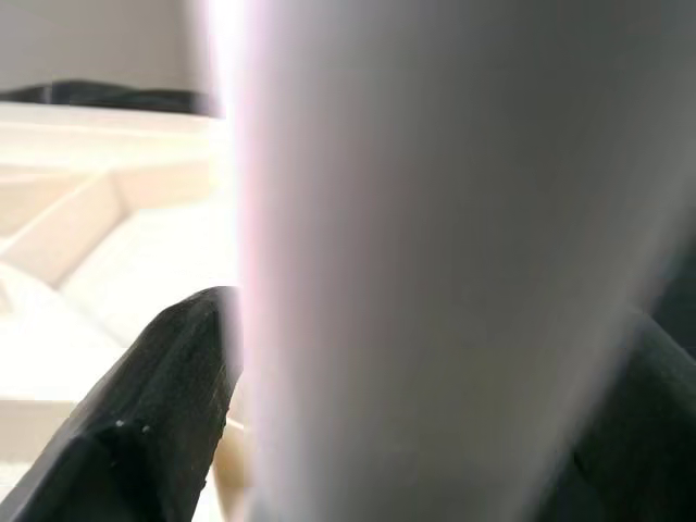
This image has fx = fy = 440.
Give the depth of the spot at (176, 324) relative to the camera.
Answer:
~7.1 centimetres.
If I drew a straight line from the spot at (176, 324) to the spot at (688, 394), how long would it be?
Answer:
~7.6 centimetres.
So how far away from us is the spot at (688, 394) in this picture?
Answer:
~6.1 centimetres.
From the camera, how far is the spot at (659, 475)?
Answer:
~6.2 centimetres.
